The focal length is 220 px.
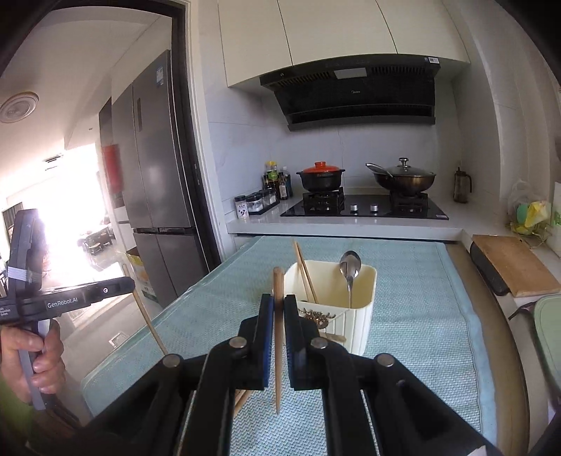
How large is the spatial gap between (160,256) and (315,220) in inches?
43.14

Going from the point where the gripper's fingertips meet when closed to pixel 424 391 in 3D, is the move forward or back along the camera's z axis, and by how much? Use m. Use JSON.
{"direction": "back", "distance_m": 0.085}

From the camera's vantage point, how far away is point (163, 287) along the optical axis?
4.905 ft

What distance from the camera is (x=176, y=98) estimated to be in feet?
2.526

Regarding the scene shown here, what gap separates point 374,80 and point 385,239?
80.4 cm

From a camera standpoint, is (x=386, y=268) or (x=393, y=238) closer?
(x=386, y=268)

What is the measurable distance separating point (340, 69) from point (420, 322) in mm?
1026

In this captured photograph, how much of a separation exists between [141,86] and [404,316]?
5.357 feet

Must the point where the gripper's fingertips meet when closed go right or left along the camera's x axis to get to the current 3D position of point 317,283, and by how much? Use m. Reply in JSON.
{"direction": "right", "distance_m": 0.078}

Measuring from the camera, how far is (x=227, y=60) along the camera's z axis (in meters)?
0.844

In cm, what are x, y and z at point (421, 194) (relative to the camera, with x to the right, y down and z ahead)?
(65.7, -21.9, 80.3)

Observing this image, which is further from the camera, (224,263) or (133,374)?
(224,263)

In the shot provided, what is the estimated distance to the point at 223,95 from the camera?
0.901 m

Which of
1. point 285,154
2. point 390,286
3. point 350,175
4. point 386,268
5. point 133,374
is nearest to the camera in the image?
point 133,374

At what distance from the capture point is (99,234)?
3542 mm

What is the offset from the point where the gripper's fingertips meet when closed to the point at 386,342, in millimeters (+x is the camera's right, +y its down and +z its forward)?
(204, 150, 205)

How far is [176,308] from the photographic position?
525mm

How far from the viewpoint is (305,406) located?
0.253 m

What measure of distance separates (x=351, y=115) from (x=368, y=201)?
0.506m

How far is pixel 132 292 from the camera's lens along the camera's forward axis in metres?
0.197

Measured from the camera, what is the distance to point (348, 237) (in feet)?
2.567

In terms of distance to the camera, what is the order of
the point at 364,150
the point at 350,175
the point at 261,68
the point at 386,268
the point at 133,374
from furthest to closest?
the point at 350,175, the point at 364,150, the point at 261,68, the point at 386,268, the point at 133,374

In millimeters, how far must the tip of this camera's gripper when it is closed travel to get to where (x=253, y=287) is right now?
468

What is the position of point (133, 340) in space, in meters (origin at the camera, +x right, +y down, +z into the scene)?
(-0.356, 0.242, 0.406)

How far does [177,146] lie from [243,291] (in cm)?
78.0

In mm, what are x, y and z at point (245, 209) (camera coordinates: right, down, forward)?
(-153, -160, 1023)

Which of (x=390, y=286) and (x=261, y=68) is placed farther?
(x=261, y=68)
